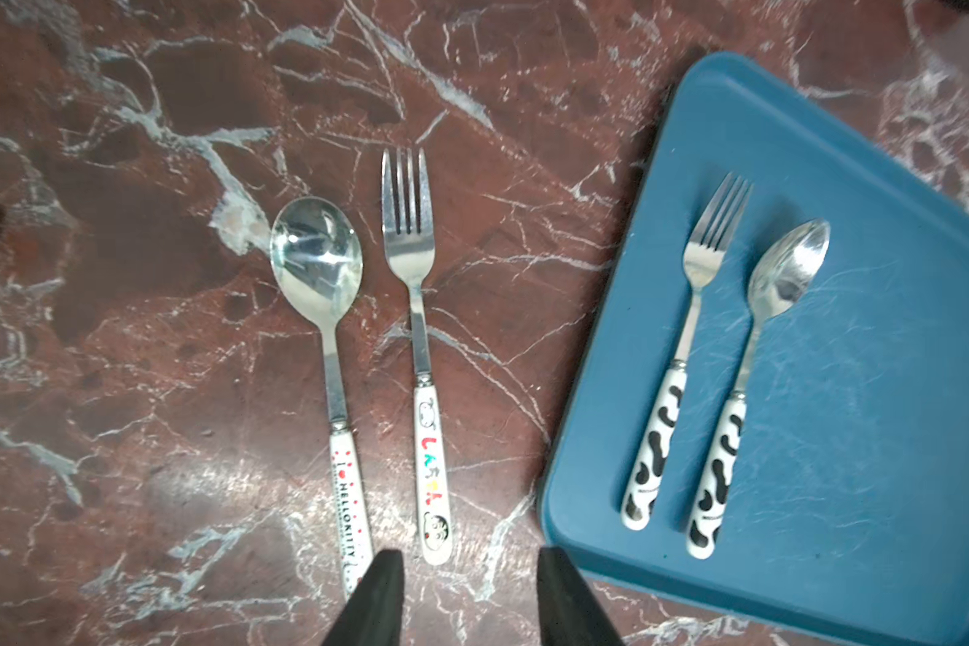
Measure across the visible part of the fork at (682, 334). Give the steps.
Physical span ≈ 18.2 cm
Endpoints: (624, 524), (732, 174)
Span in the image = √((732 − 624)² + (524 − 174)²) = 366 px
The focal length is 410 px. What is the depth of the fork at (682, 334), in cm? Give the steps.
Distance from the camera = focal length × physical span / span in the image = 410 × 18.2 / 366 = 20.4 cm
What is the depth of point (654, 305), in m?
0.224
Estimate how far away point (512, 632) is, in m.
0.221
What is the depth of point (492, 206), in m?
0.205
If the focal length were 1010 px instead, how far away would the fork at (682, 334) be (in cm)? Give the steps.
Distance from the camera = focal length × physical span / span in the image = 1010 × 18.2 / 366 = 50.2 cm
